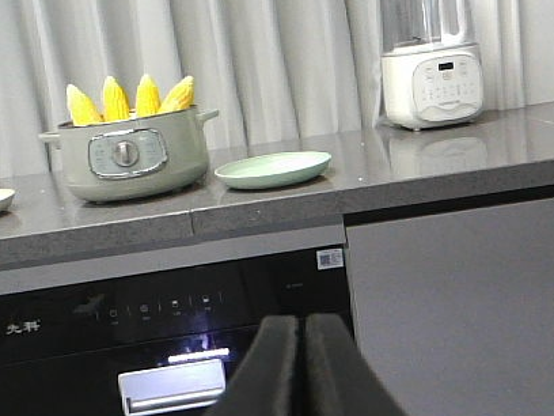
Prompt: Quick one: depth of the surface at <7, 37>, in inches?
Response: Around 61.7 in

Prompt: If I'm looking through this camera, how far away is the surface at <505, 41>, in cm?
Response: Around 157.1 cm

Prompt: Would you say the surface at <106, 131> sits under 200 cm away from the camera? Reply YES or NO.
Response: YES

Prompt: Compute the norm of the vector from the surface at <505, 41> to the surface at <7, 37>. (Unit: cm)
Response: Around 115.4 cm

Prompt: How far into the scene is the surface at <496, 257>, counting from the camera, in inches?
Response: Around 40.9 in

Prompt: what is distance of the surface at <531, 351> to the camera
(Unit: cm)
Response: Around 107.9 cm

